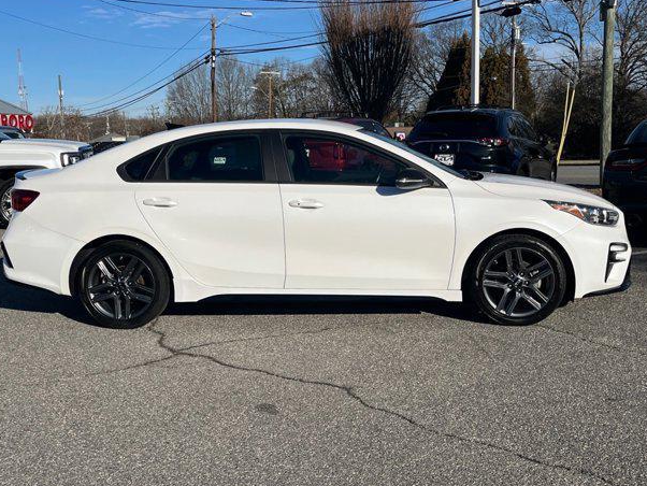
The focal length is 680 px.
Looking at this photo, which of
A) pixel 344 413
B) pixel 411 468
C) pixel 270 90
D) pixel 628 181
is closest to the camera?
pixel 411 468

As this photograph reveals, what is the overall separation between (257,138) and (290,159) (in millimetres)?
318

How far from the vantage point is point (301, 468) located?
124 inches

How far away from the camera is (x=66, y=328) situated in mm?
5389

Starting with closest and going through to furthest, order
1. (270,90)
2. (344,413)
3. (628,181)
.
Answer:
(344,413) → (628,181) → (270,90)

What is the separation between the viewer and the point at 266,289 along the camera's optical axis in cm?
526

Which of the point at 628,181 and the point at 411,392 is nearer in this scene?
the point at 411,392

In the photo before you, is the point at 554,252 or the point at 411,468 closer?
the point at 411,468

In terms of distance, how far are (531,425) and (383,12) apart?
94.9 feet

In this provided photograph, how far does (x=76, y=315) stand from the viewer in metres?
5.76

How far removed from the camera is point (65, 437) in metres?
3.50

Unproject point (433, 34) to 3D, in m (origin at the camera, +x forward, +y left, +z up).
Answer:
(63.38, -10.29, 19.43)

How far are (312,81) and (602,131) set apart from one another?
48701mm

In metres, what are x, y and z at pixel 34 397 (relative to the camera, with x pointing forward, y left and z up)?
(4.02, 1.73, -0.92)

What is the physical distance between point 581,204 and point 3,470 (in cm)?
435

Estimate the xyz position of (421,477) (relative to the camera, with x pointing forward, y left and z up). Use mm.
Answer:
(3053, -445, -1063)

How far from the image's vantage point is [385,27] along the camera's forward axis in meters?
30.2

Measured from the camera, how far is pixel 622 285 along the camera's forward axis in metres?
5.35

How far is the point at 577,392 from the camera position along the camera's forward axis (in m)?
3.99

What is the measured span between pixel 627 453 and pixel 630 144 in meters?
6.12

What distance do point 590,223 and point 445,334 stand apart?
145 centimetres

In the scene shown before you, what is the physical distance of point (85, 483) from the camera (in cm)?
305

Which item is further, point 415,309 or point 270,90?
point 270,90
